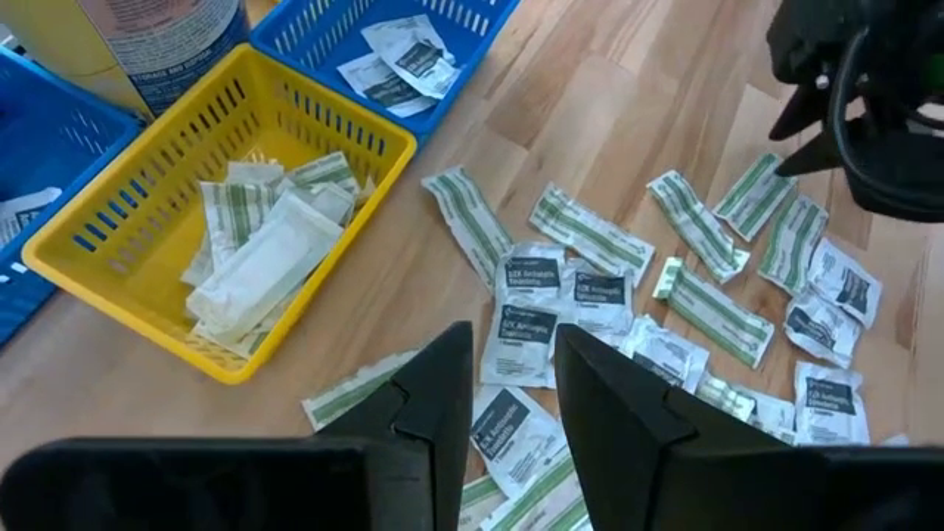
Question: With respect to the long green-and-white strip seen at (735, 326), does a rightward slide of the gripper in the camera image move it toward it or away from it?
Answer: Toward it.

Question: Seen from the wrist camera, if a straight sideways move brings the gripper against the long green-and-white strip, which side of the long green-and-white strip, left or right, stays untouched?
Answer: Right.

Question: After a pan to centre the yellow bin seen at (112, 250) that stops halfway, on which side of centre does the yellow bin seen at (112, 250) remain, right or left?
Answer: Left.

